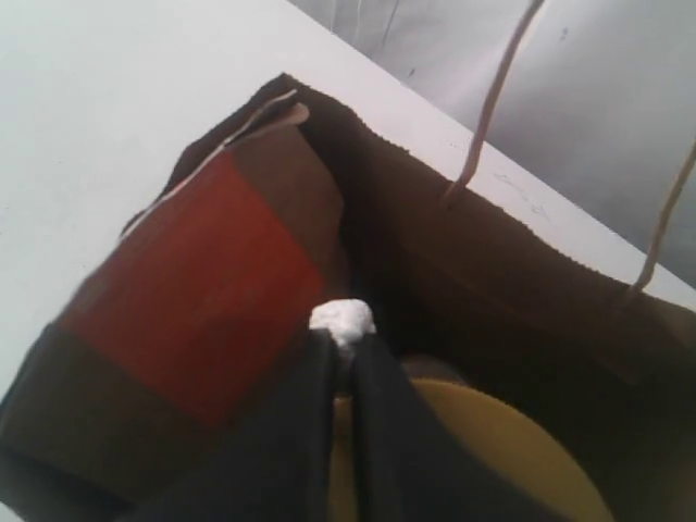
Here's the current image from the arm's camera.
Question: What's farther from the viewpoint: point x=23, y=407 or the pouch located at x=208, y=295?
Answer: The pouch located at x=208, y=295, by depth.

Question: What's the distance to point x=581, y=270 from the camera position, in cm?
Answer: I'd say 18.6 cm.

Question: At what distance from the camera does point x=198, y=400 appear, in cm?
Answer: I'd say 16.7 cm.

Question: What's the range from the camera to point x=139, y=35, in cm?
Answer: Maybe 54.9 cm.

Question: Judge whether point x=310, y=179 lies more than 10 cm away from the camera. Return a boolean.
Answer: true

